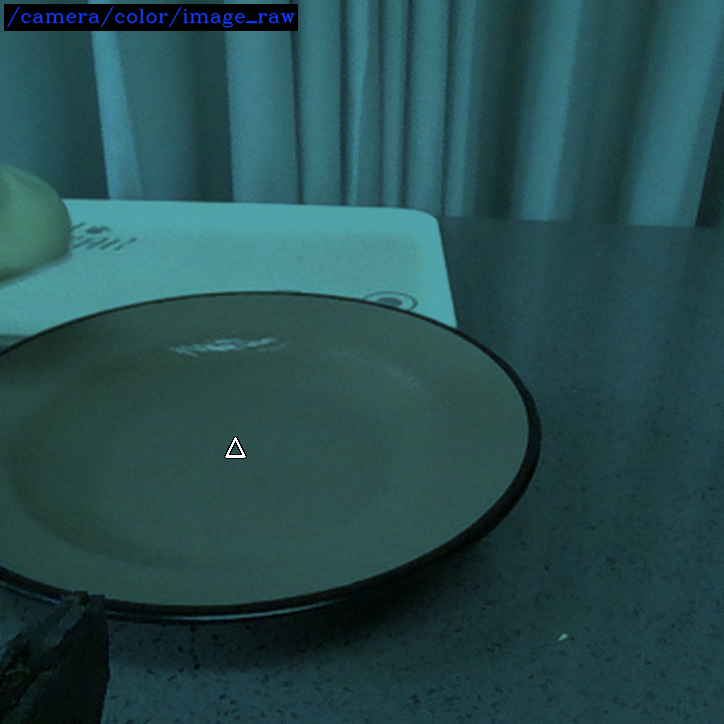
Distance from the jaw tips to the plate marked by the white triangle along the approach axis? 0.225 m
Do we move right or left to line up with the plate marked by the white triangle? Left
